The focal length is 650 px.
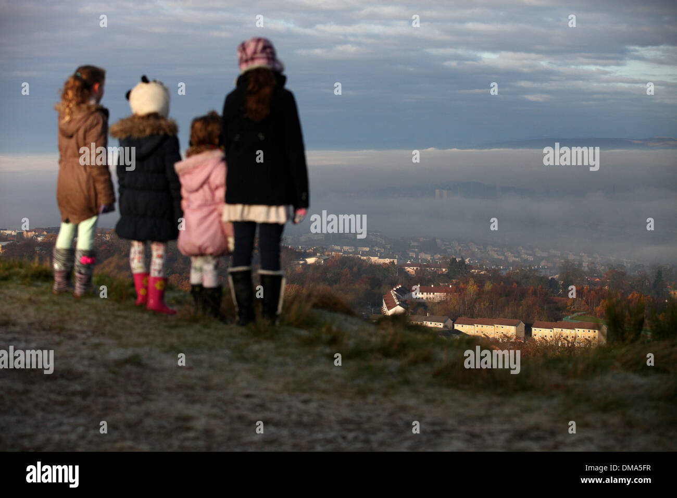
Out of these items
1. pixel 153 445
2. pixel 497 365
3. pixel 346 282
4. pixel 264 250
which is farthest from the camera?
pixel 346 282

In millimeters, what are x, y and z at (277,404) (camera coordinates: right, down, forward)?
(-385, 986, 4125)

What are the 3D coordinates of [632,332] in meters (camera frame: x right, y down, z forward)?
(3.21, 0.91, 7.10)

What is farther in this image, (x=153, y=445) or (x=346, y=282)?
(x=346, y=282)

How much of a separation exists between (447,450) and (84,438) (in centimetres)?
193

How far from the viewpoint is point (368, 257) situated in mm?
54500

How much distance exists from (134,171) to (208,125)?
2.75 feet

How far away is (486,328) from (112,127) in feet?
154

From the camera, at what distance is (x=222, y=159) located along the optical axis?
240 inches

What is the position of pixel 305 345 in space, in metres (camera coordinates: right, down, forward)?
(-0.29, 0.84, 5.66)

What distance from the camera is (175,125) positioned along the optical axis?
20.3 feet

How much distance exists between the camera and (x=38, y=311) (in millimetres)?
6289

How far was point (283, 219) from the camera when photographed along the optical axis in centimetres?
575

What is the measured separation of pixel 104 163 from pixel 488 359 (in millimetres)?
4158

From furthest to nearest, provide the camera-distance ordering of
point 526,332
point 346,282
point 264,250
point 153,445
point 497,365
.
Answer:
point 526,332, point 346,282, point 264,250, point 497,365, point 153,445

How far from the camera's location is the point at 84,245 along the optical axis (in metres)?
6.66

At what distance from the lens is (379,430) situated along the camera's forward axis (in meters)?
3.72

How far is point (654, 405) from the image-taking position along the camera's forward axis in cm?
414

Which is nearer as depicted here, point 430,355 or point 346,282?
point 430,355

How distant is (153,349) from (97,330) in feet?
2.58

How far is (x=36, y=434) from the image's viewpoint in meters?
3.52

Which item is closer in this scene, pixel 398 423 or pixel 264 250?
pixel 398 423
